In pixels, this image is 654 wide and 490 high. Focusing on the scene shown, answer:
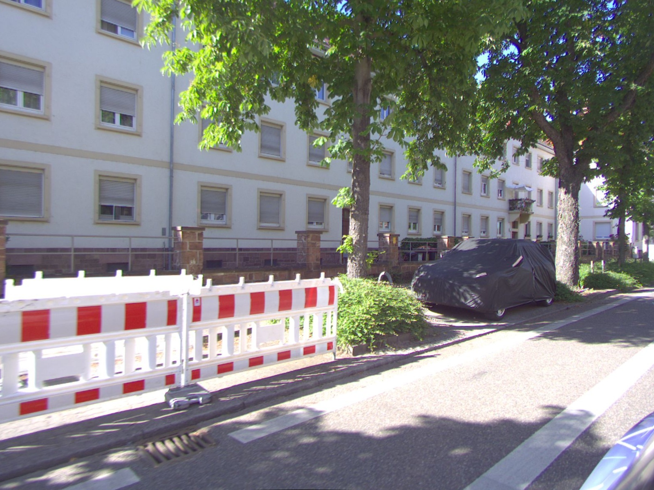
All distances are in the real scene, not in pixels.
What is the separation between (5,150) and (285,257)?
10634 mm

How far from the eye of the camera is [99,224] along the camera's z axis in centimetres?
1293

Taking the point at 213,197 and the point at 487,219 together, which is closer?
the point at 213,197

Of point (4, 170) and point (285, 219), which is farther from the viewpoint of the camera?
point (285, 219)

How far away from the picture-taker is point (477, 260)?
9.03 metres

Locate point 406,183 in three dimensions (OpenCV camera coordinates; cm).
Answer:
(466, -349, 2429)

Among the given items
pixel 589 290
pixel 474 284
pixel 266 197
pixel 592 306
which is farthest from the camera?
pixel 266 197

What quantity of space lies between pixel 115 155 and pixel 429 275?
35.5 ft

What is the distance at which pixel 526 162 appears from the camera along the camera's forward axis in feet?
118

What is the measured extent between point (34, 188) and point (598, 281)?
18191mm

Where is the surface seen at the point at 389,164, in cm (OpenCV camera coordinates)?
(355, -442, 2343)

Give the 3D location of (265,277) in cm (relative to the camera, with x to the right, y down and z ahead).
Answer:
(-159, 78, 1023)

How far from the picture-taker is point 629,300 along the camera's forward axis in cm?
1161

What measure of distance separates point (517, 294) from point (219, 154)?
11688 millimetres

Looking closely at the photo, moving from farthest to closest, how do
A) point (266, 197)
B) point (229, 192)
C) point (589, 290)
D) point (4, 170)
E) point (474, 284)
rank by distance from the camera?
point (266, 197)
point (229, 192)
point (589, 290)
point (4, 170)
point (474, 284)

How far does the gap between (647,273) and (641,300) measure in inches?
273

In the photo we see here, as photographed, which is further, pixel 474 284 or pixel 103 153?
pixel 103 153

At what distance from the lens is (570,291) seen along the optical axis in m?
11.5

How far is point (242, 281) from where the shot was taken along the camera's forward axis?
972 cm

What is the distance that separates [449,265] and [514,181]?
2893cm

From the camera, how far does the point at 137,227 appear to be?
13772 millimetres

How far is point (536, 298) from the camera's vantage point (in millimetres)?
9720

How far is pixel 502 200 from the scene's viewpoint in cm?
3287
